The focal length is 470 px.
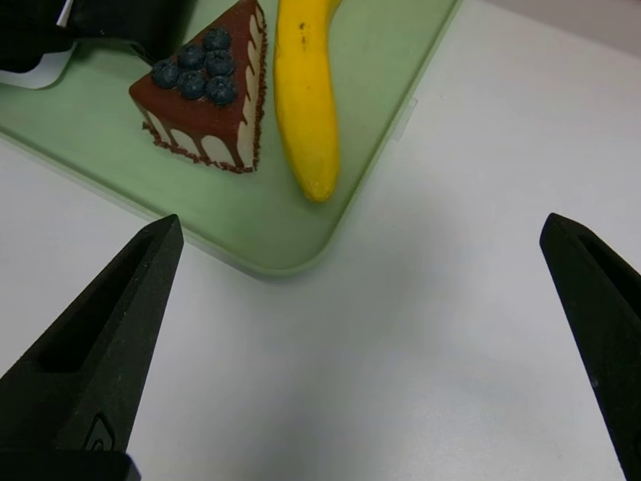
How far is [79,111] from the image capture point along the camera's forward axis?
11.93 inches

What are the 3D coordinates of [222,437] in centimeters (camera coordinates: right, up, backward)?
(-5.3, -10.6, -24.9)

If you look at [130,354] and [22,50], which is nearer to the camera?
[130,354]

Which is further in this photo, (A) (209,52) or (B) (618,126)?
(B) (618,126)

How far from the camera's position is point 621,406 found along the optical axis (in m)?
0.080

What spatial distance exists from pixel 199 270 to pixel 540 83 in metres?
0.237

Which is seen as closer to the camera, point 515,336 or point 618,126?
point 515,336

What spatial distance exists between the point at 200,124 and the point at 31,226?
0.133 meters

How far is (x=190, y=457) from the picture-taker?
0.811ft

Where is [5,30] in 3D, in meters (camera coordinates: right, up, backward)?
(-0.168, 0.112, -0.249)

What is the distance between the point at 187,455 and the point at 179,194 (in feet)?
0.486

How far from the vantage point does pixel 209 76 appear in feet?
0.828

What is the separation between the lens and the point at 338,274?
0.878ft

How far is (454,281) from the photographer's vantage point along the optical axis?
0.861ft

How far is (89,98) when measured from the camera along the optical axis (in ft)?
1.002

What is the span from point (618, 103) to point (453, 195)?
118 millimetres

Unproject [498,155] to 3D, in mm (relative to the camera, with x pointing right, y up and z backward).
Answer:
(106, 51, -280)

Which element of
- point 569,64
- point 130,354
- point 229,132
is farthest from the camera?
point 569,64

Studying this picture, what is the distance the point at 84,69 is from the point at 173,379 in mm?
212

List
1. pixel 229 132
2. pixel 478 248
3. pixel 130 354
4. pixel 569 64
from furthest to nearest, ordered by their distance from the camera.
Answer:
pixel 569 64, pixel 478 248, pixel 229 132, pixel 130 354

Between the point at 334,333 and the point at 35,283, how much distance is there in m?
0.180

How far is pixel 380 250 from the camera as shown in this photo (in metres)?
0.270

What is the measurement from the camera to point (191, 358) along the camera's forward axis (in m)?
0.261
